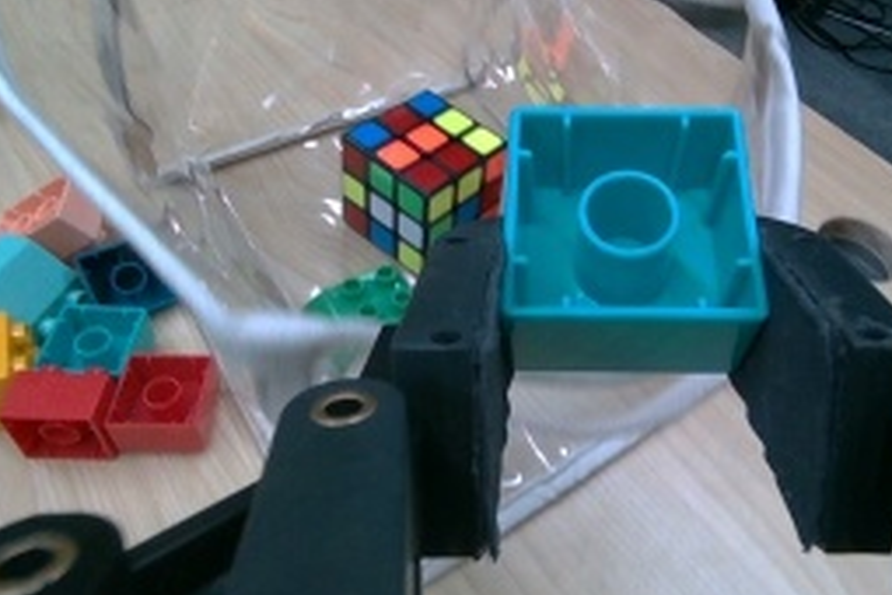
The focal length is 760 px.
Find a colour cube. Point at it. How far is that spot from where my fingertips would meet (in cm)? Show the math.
Where the fingertips would meet: pixel (618, 269), depth: about 11.2 cm
Colour cube: pixel (421, 159), depth: about 34.1 cm
Forward = object depth - fingertip depth = 34.1 - 11.2 = 22.9 cm
Right of the fingertips: about -7.0 cm
Down from the fingertips: about -3.6 cm
Total distance = sqrt(forward^2 + right^2 + down^2) = sqrt(22.9^2 + (-7.0)^2 + (-3.6)^2) = 24.2 cm
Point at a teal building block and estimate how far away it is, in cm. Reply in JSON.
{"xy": [15, 281], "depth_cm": 30.2}
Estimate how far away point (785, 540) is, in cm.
30.4
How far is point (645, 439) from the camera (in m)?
0.326
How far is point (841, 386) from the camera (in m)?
0.067
